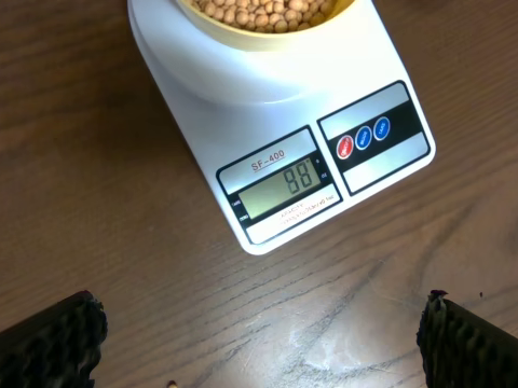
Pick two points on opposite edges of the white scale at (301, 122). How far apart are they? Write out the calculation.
True span ≈ 14.9 cm
Edge pixels: (184, 133), (386, 32)
Apparent span = sqrt((386 - 184)^2 + (133 - 32)^2) = 226 px
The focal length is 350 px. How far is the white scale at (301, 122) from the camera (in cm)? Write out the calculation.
Distance from the camera = focal length * true span / apparent span = 350 * 14.9 / 226 = 23.1 cm
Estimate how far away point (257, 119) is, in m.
0.22
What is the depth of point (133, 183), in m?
0.23
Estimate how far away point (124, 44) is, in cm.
23.2
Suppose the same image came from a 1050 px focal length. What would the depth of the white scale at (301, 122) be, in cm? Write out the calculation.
Distance from the camera = focal length * true span / apparent span = 1050 * 14.9 / 226 = 69.2 cm
